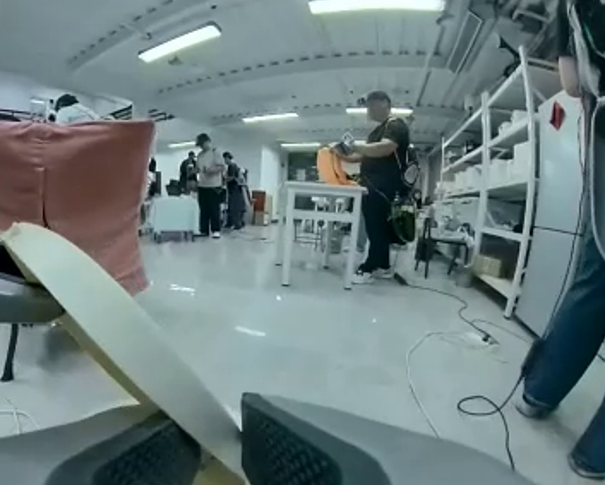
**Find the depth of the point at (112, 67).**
305 centimetres.

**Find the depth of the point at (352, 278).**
234 centimetres.

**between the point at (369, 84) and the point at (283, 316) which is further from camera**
The point at (369, 84).

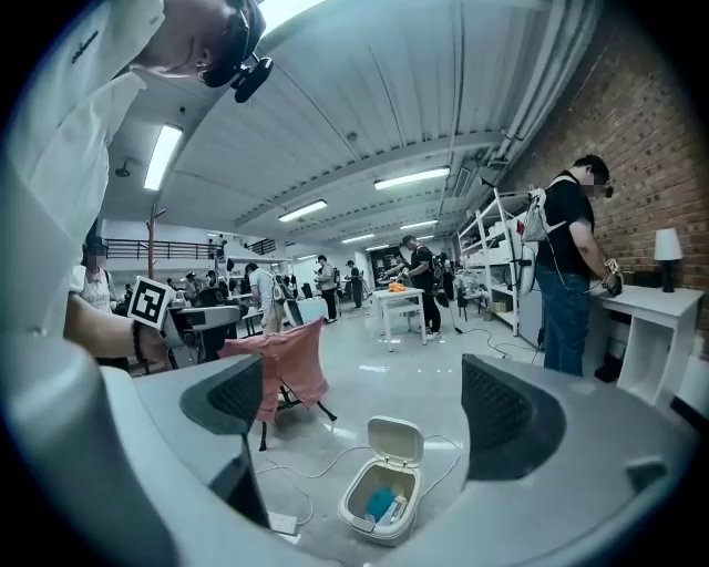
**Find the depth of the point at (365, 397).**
133 centimetres.

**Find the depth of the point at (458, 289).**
303 centimetres.

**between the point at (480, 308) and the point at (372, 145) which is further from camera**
The point at (480, 308).

